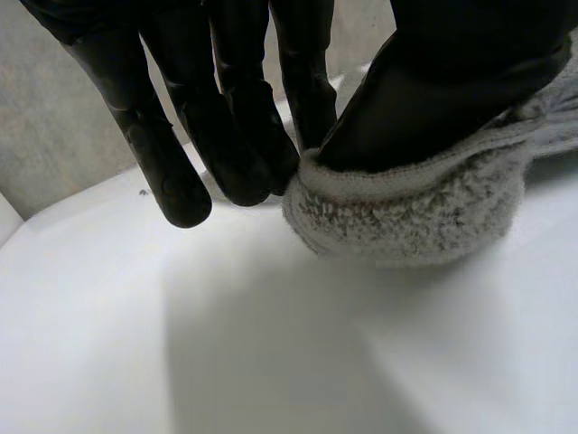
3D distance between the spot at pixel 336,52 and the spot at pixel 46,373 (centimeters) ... 62.0
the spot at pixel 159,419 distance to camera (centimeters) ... 16.5
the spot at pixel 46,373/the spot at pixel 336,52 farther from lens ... spot at pixel 336,52
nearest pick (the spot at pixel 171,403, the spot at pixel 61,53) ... spot at pixel 171,403
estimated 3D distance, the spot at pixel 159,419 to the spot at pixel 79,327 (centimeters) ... 12.1
